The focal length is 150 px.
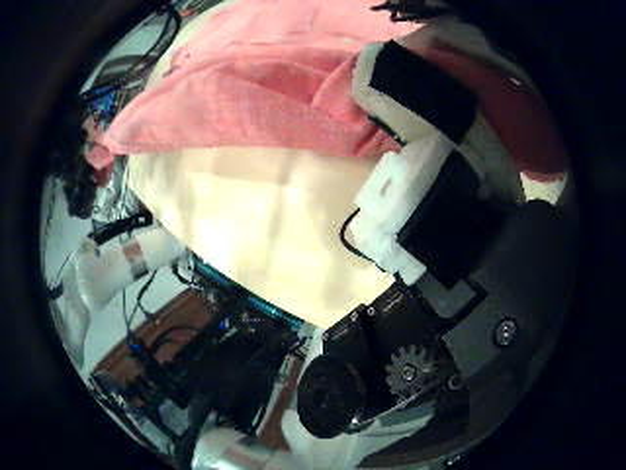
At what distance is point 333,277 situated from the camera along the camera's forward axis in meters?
0.163

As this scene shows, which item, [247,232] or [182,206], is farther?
[182,206]

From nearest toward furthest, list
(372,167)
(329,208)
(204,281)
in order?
(372,167) < (329,208) < (204,281)

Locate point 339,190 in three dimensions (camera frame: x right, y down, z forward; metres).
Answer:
(0.028, -0.037, 0.132)

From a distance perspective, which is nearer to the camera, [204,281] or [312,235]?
[312,235]

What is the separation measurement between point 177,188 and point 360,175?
300mm

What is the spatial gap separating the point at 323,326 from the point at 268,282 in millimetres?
105

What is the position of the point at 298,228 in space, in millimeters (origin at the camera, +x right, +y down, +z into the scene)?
(-11, -3, 157)

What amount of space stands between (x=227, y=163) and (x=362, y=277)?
208mm

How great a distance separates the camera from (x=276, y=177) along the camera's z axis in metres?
0.145

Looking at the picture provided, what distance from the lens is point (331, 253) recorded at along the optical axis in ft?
0.507

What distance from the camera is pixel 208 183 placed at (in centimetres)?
17.6

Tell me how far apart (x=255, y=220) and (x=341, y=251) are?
10.6 cm

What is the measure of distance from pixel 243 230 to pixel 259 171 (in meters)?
0.078

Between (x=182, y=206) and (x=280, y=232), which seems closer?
(x=280, y=232)

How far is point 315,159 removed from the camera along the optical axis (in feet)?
0.421

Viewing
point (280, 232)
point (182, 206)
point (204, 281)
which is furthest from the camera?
point (204, 281)

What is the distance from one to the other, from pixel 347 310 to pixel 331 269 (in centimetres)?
6.6

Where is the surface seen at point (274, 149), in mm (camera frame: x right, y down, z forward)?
(-35, -83, 136)

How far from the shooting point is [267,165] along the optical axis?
0.473 ft

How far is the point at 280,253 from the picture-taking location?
0.572 feet

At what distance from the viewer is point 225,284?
1.025 feet

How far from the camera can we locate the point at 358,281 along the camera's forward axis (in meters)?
0.155
